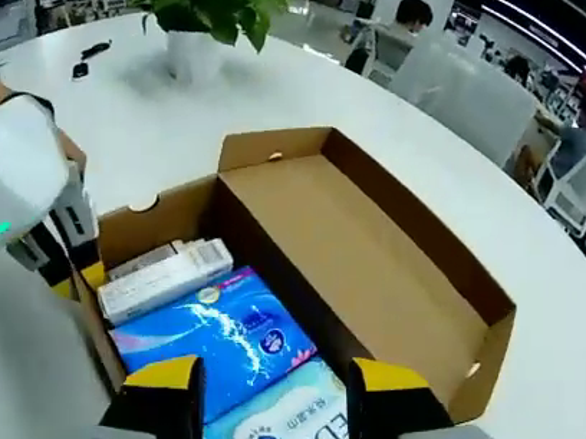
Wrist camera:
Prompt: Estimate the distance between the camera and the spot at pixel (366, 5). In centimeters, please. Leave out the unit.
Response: 442.2

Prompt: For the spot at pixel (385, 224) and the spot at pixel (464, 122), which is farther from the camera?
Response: spot at pixel (464, 122)

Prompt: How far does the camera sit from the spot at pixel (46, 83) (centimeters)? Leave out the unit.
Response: 54.8

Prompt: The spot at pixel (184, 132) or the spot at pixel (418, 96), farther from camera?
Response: spot at pixel (418, 96)

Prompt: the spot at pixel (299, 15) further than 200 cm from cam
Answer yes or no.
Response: yes

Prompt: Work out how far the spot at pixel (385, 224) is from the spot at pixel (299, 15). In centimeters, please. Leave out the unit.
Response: 599.2

